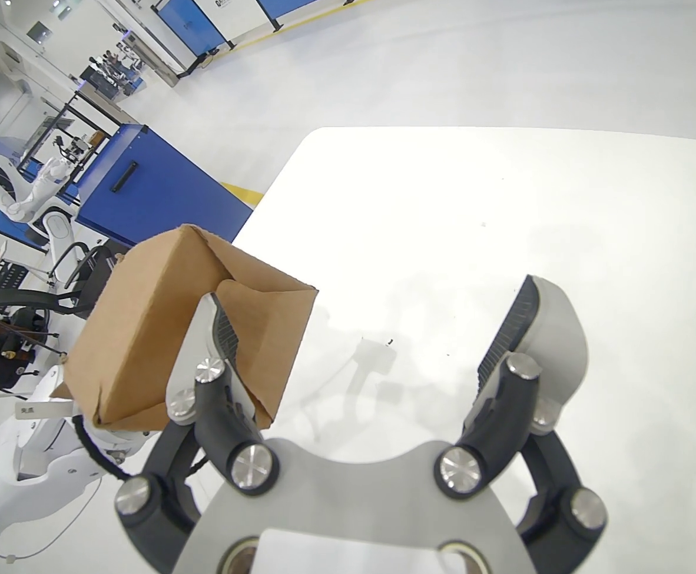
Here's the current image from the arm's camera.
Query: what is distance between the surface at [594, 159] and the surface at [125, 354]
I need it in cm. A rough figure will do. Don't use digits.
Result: fifty-one centimetres
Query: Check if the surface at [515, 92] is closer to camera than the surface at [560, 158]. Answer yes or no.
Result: no
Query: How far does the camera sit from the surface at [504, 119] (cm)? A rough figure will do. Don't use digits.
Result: one hundred twenty-four centimetres
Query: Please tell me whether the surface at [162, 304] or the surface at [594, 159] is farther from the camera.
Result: the surface at [594, 159]
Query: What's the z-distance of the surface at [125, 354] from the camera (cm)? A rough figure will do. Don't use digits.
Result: eleven centimetres
